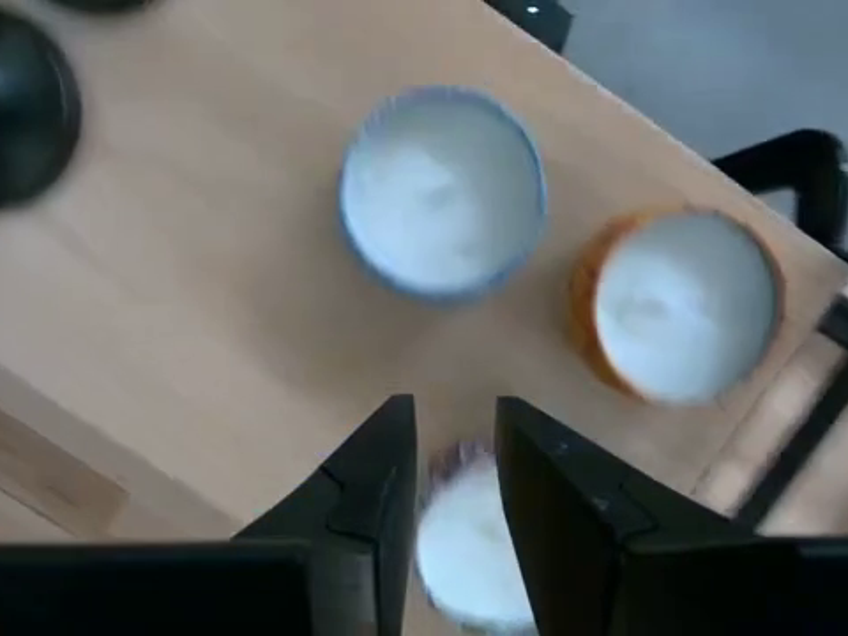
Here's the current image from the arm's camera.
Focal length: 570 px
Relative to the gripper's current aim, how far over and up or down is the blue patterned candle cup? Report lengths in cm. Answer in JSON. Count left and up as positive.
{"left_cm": 0.0, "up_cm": 3.0}

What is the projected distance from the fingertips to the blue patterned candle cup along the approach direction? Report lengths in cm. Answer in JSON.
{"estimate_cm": 7.6}

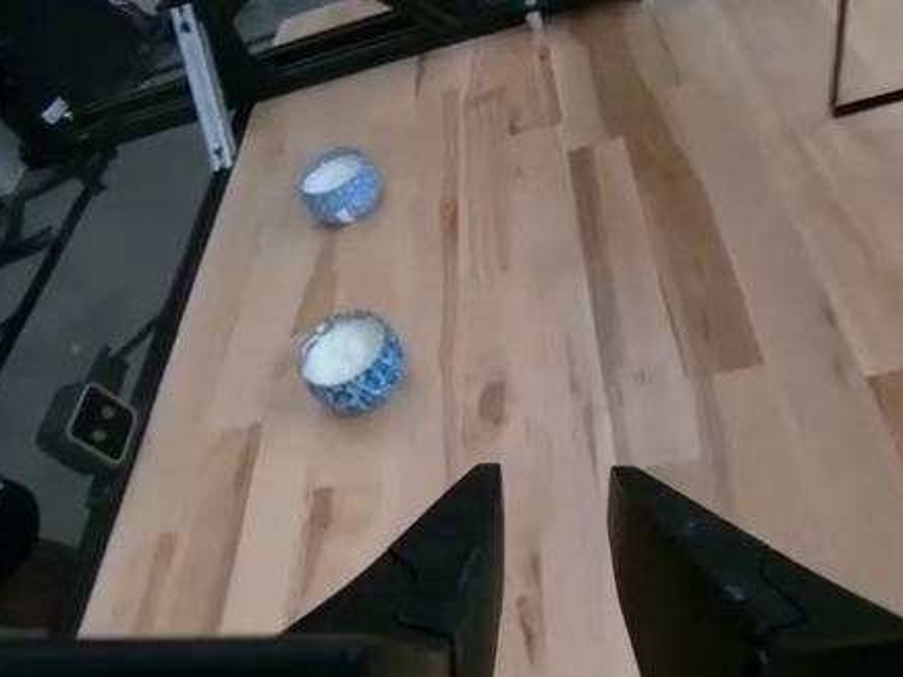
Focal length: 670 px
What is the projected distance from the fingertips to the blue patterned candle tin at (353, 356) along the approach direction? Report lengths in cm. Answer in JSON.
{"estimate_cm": 28.5}

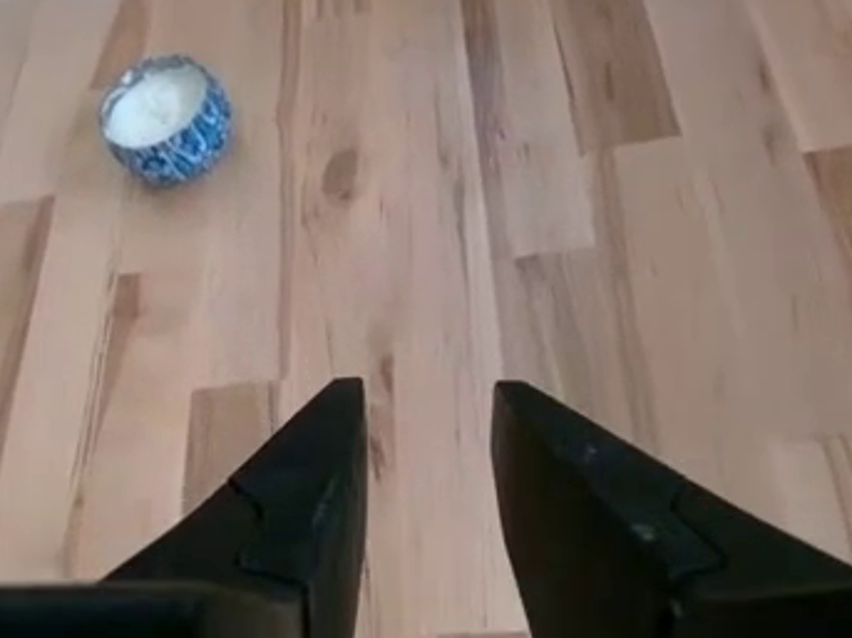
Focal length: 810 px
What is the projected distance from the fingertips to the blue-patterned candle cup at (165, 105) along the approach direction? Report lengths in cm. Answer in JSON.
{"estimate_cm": 29.5}

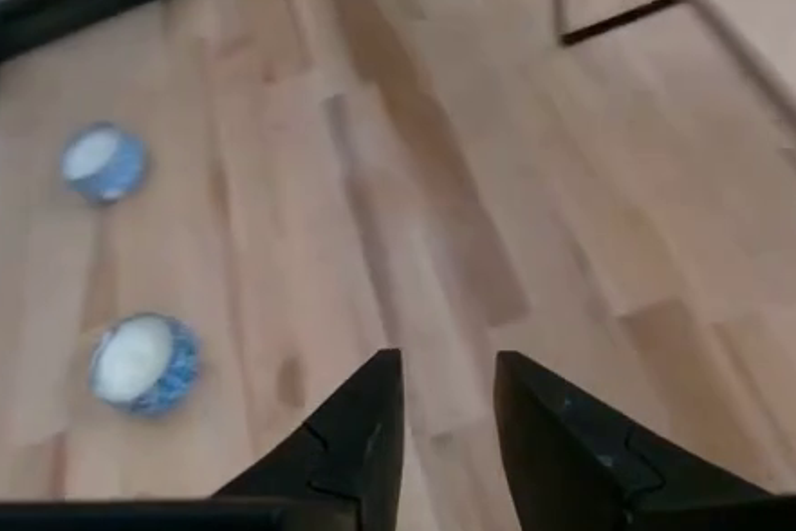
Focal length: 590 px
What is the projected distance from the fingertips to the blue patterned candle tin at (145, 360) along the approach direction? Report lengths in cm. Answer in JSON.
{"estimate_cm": 21.5}

